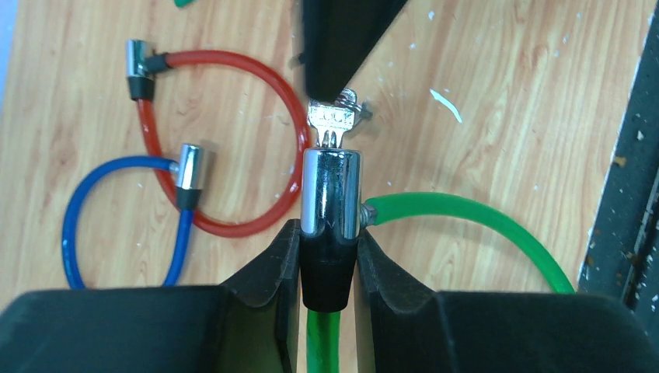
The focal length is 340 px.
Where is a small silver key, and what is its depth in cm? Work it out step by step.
Position in the image: (332, 120)
Edges: (313, 127), (360, 112)
Size in pixels = √((360 - 313)² + (127 - 112)²) = 49 px
True size ≈ 1.8 cm
Distance from the camera = focal length · true size / size in pixels = 340 · 1.8 / 49 = 12.5 cm
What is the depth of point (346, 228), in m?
0.115
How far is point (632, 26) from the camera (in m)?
0.212
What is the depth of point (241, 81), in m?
0.321
